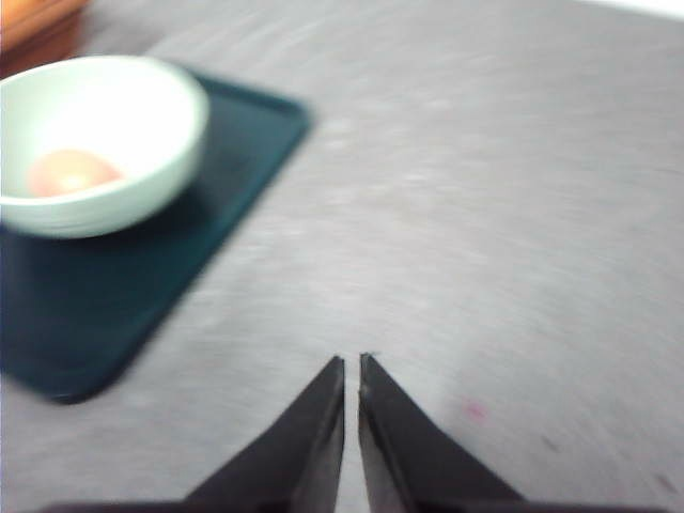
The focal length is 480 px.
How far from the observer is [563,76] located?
45.6 centimetres

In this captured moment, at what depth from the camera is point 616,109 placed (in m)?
0.42

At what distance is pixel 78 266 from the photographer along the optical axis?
280 mm

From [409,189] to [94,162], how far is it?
206 millimetres

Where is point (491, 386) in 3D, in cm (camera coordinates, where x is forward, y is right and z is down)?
(24.9, 7.2, 6.7)

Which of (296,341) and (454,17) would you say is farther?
(454,17)

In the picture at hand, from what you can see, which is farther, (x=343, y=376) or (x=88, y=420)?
(x=88, y=420)

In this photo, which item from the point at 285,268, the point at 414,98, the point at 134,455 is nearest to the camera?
the point at 134,455

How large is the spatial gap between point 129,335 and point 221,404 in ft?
0.20

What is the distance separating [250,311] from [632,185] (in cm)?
29.0

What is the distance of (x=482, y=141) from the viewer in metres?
0.38

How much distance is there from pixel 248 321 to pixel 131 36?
345 millimetres

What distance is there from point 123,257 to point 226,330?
8.1 centimetres

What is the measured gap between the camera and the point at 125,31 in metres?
0.47

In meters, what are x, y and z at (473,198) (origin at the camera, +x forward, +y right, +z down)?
(0.341, 0.086, -0.040)

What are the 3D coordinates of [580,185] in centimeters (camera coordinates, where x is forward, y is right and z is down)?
(35.5, 16.8, -5.1)

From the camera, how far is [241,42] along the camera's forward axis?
46.4 centimetres

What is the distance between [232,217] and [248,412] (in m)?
0.12

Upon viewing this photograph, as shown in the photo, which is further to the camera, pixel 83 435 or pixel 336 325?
pixel 336 325

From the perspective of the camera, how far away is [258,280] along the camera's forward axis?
11.20 inches

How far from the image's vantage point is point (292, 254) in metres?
0.30

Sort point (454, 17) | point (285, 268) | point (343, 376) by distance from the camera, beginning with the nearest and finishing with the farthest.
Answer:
point (343, 376), point (285, 268), point (454, 17)

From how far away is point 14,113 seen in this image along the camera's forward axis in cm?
28.8
